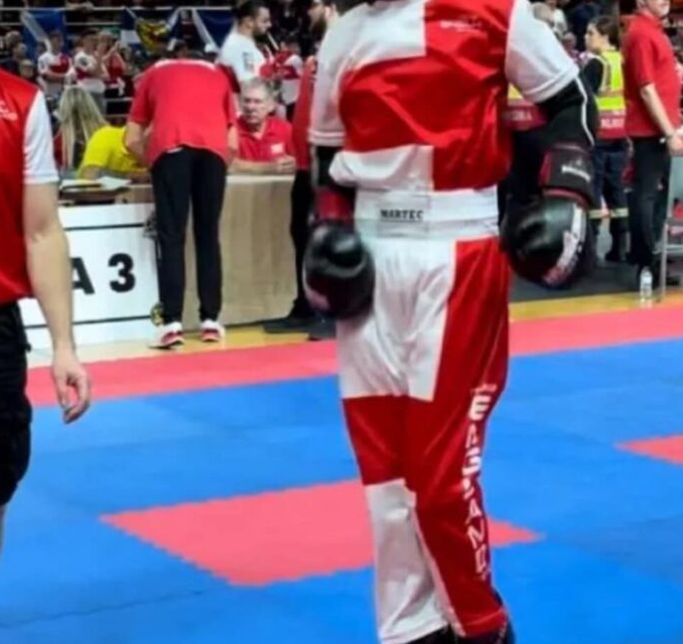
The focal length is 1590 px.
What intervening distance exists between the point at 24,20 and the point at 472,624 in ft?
45.8

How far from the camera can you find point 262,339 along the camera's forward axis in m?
9.30

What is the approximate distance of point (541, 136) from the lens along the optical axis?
3.39m

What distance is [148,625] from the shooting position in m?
4.52

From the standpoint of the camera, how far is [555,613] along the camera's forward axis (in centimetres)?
457

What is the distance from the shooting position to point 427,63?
3.17 meters

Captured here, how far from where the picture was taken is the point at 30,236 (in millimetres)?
3718

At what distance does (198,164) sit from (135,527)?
3.78 metres

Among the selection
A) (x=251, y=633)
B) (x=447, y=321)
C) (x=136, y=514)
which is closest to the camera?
(x=447, y=321)

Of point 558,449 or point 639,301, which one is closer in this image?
point 558,449

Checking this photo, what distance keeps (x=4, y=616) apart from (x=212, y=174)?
4652mm

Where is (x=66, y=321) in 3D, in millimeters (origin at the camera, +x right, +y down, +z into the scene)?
(-648, -2, 3758)

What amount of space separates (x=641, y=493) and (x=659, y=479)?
0.73ft

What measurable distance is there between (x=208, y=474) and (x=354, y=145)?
3.13 meters

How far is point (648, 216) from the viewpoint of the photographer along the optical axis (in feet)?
33.9

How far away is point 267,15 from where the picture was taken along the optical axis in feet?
33.7

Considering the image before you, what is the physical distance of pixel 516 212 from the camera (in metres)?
3.30

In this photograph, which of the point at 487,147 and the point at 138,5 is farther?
the point at 138,5

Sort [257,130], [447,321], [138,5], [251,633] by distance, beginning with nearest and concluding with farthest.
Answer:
1. [447,321]
2. [251,633]
3. [257,130]
4. [138,5]

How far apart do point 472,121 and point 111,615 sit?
2.10 metres

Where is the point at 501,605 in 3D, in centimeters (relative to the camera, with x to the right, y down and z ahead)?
(33, 59, 331)

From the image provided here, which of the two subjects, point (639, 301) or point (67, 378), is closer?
point (67, 378)

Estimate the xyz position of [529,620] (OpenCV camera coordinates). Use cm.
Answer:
(53, 85, 452)
